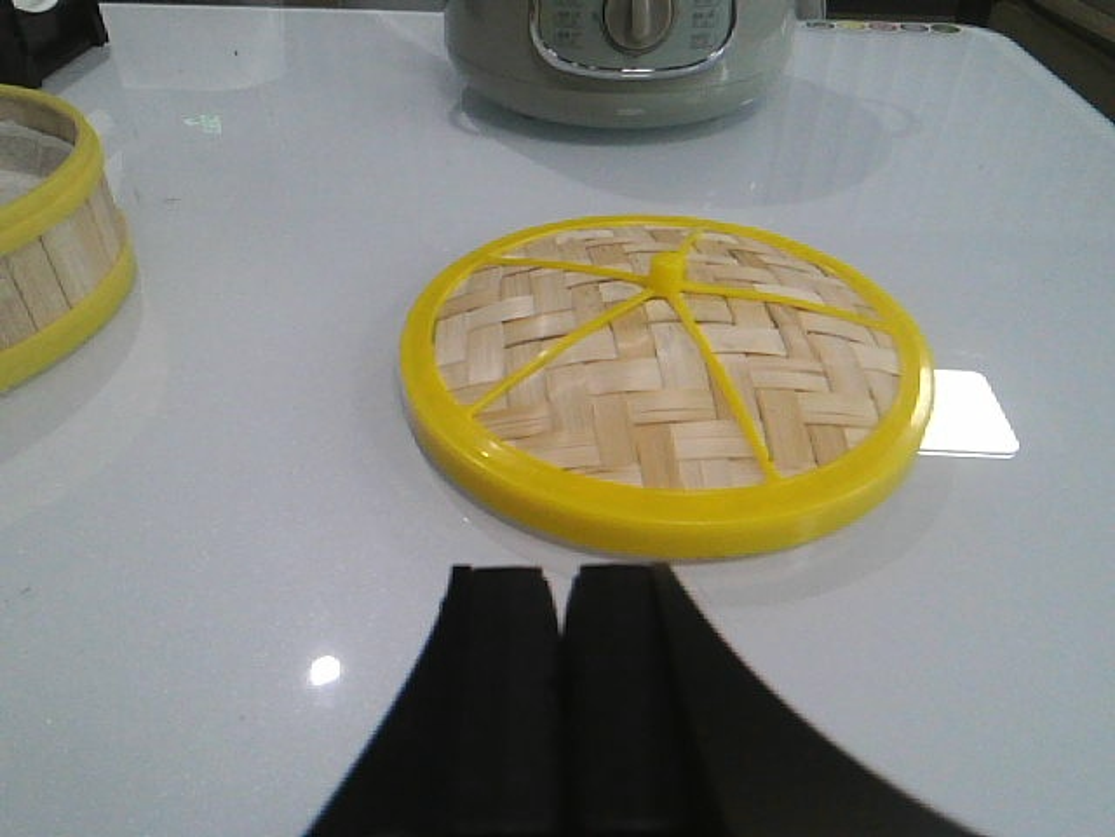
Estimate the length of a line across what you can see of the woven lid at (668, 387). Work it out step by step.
Real span ≈ 20.6 cm
Edge pixels: (406, 387), (929, 387)
Apparent span = 929 - 406 = 523 px
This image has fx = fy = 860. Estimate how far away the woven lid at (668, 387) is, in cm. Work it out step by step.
Depth = focal length · real span / apparent span = 860 · 20.6 / 523 = 33.9 cm
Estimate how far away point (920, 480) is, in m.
0.327
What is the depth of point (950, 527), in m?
0.309
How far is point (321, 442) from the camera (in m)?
0.340
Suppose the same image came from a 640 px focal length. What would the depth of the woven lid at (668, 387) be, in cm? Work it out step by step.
Depth = focal length · real span / apparent span = 640 · 20.6 / 523 = 25.2 cm
